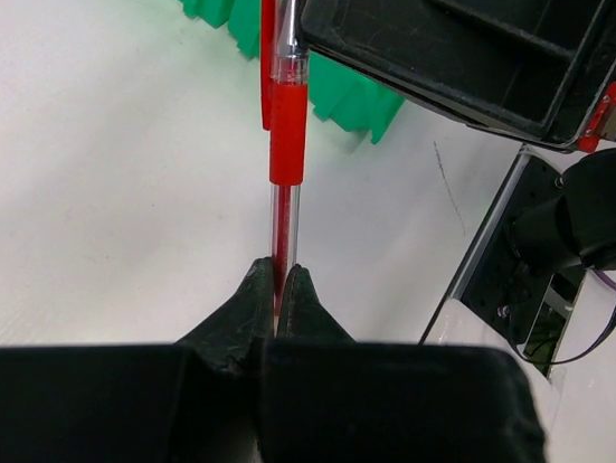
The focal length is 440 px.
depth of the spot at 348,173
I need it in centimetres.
Roughly 40.0 cm from the viewpoint.
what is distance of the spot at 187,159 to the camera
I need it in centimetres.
I'd estimate 35.4 cm.
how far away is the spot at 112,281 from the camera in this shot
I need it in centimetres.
Depth: 30.9 cm.
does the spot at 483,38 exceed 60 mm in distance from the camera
yes
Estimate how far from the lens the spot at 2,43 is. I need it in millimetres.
The depth is 332 mm.
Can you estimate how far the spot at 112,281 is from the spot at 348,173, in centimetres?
Just about 21.6 cm.
